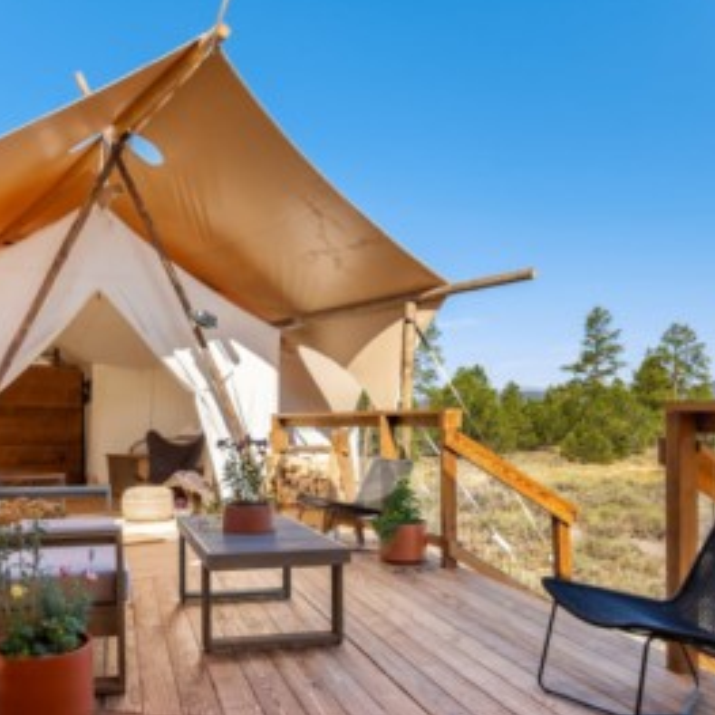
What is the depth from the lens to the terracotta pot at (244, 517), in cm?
375.6
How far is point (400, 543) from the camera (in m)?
4.934
